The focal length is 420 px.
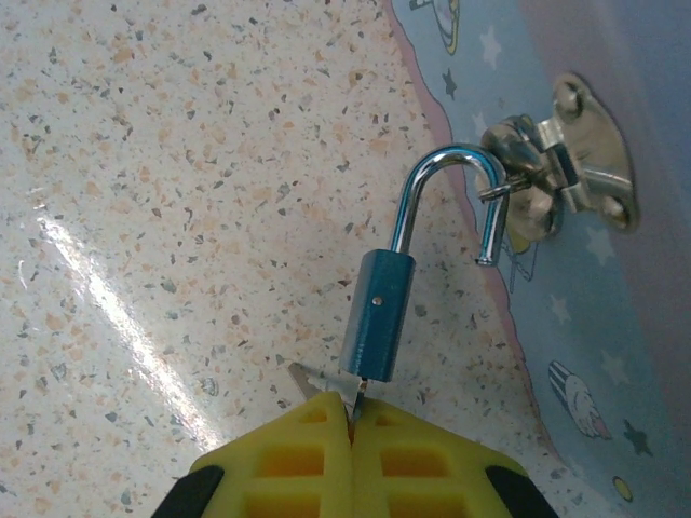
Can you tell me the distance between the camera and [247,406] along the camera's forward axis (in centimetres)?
11.8

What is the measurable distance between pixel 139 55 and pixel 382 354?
4.14 inches

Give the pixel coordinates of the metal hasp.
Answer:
[561,162]

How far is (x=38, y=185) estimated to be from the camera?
11.5cm

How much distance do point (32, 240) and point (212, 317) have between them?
0.05m

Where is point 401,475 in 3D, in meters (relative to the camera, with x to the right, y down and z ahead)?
(0.009, 0.037, 0.073)

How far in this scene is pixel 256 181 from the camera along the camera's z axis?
4.63 inches

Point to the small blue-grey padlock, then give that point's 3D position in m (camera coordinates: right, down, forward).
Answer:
(378,313), at (0.006, 0.009, 0.078)

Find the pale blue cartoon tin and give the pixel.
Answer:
[605, 324]

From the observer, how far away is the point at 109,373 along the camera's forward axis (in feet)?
0.38

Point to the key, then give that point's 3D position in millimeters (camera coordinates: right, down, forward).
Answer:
(358,398), at (2, 28, 88)

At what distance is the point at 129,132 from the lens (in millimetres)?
116

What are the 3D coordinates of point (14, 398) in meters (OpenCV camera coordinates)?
(-0.091, 0.037, 0.115)

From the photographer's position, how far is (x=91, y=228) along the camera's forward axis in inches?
4.55

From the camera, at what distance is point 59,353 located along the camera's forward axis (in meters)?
0.12

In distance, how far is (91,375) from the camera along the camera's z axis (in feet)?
0.38

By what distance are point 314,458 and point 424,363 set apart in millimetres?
56

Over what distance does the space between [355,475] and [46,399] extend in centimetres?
10.0
